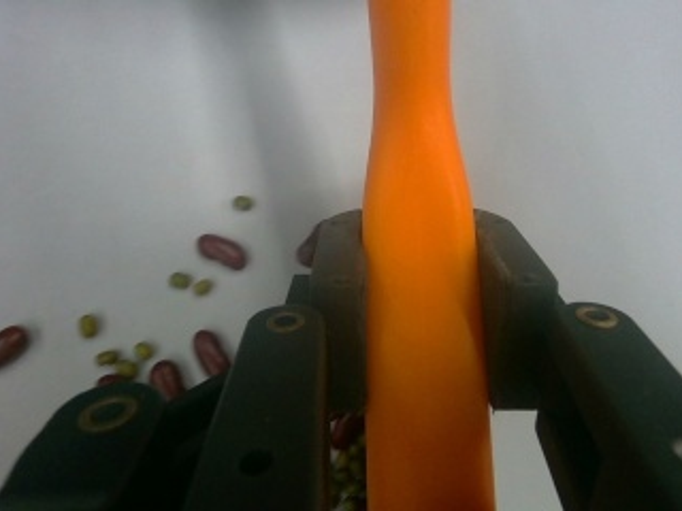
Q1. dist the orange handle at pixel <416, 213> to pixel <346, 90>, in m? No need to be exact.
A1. roughly 0.09 m

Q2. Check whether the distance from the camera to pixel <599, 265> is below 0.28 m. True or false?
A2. true

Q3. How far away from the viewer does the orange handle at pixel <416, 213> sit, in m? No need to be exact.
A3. roughly 0.08 m

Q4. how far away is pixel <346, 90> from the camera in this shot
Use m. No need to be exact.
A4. roughly 0.15 m

